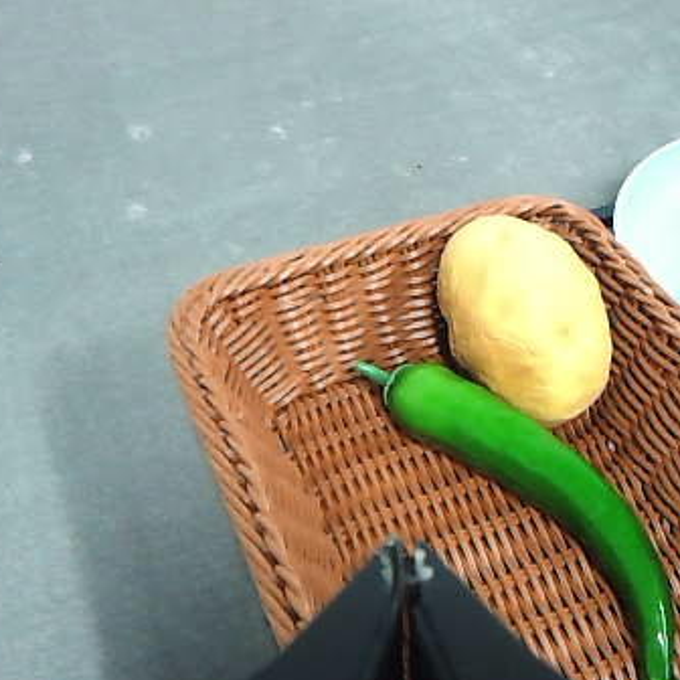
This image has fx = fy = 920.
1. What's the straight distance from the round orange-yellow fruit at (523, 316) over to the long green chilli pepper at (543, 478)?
64 mm
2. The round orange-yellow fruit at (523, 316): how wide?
84 mm
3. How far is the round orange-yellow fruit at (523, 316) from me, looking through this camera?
360 mm
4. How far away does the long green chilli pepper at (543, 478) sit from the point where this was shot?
351 mm
